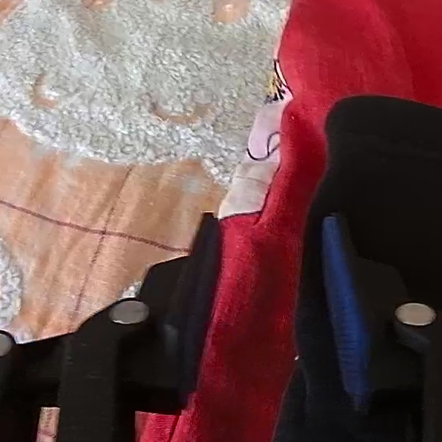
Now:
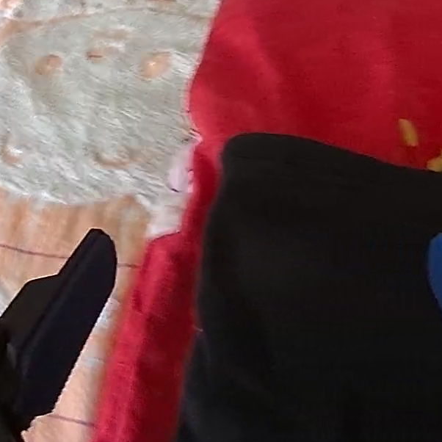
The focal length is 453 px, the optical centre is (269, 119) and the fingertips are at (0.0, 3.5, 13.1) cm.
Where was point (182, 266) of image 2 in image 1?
[266, 260]
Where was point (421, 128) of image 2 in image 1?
out of view
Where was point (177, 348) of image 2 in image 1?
[255, 373]
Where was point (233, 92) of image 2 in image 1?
[336, 43]
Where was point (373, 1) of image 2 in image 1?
out of view
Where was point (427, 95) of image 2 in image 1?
out of view
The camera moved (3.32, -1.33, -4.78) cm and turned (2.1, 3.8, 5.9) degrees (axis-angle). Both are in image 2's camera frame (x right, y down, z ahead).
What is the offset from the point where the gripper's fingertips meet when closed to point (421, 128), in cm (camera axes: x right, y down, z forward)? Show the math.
Match in image 1: out of view, so can't triangulate
Estimated depth ≈ 25.1 cm
Right of the camera ≈ 8.8 cm
Down from the camera ≈ 0.5 cm
From the fingertips = (right, down, depth) - fingertips = (8.8, 0.5, 25.1) - (0.0, 3.5, 13.1) = (8.8, -3.0, 12.0) cm
Between the fingers? no
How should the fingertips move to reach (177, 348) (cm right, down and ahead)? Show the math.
Match in image 1: (255, 373)
Lens distortion: too large to triangulate
Estimated depth ≈ 16.7 cm
Right of the camera ≈ -3.8 cm
Down from the camera ≈ 9.4 cm
From the fingertips = (right, down, depth) - fingertips = (-3.8, 9.4, 16.7) - (0.0, 3.5, 13.1) = (-3.8, 5.9, 3.6) cm
Between the fingers? no
